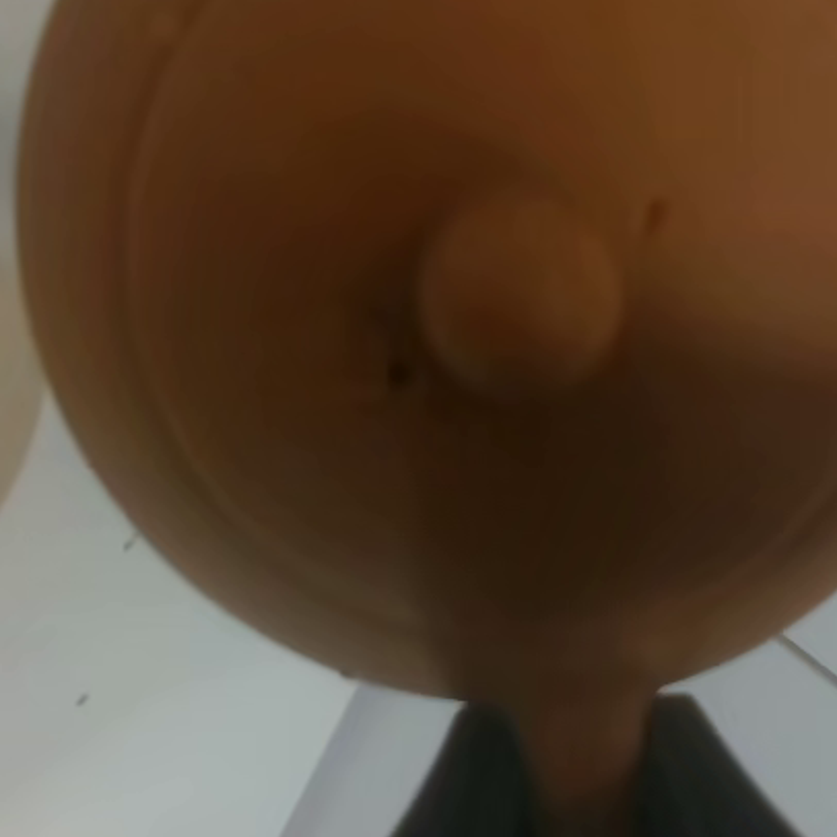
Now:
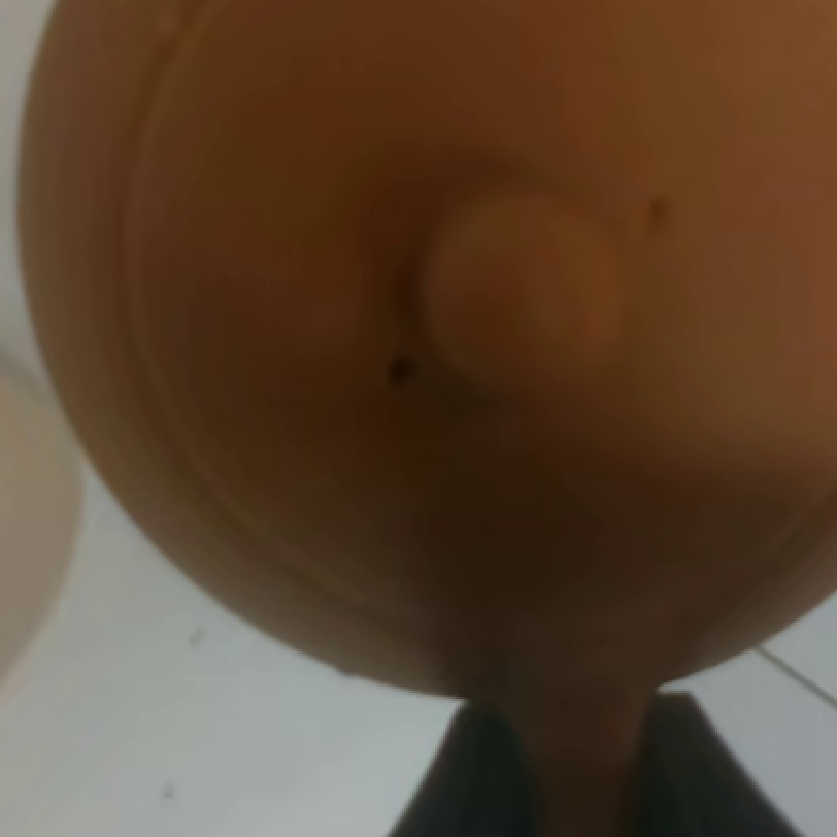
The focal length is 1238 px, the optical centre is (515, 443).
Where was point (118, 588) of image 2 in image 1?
[73, 476]
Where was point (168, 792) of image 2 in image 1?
[90, 690]
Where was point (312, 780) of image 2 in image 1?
[228, 675]
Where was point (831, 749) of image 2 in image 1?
[749, 660]
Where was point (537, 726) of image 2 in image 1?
on the gripper
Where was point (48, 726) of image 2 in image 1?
out of view
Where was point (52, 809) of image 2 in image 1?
out of view
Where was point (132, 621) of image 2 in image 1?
[82, 512]
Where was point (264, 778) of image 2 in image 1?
[184, 674]
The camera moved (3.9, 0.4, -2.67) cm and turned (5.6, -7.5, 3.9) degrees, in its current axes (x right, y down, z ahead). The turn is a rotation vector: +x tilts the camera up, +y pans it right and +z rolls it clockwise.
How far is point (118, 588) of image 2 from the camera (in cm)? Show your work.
Same point in image 1: (73, 476)
Lens distortion: small
Without the rotation = (73, 476) rotated by (-5.6, 7.5, -3.9) degrees = (253, 618)
Disparity in x = 253 − 118 = 135 px
Pixels from centre = 253 − 515 = -262 px
Depth = (focal length × move right − pixels from centre × move ahead) ÷ disparity = (1238 × 3.9 − (-262) × (-2.67)) ÷ 135 = (4828.2 − 699.54) ÷ 135 = 4128.66 ÷ 135 = 30.6 cm
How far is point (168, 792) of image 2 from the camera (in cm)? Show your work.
Same point in image 1: (90, 690)
Lens distortion: small
Without the rotation = (90, 690) rotated by (-5.6, 7.5, -3.9) degrees = (277, 831)
Disparity in x = 277 − 168 = 109 px
Pixels from centre = 277 − 515 = -238 px
Depth = (focal length × move right − pixels from centre × move ahead) ÷ disparity = (1238 × 3.9 − (-238) × (-2.67)) ÷ 109 = (4828.2 − 635.46) ÷ 109 = 4192.74 ÷ 109 = 38.5 cm
